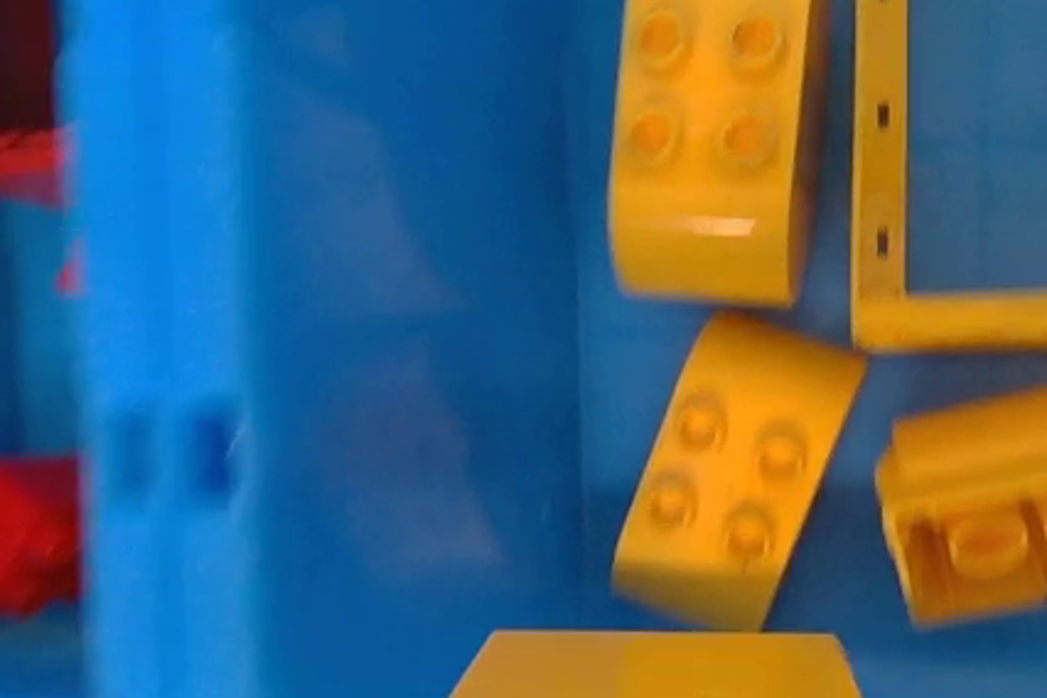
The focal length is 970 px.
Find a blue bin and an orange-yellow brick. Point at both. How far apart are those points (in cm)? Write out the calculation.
Blue bin: at (372, 379), depth ≈ 12.9 cm
Orange-yellow brick: at (765, 394), depth ≈ 18.1 cm
Difference across the image ≈ 5.9 cm
Depth difference = 18.1 − 12.9 = 5.2 cm
Distance = √(difference across the image² + depth difference²) = √(5.9² + 5.2²) = 7.9 cm
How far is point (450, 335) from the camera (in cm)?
15.0
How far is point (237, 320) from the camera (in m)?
0.105
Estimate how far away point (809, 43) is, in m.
0.160
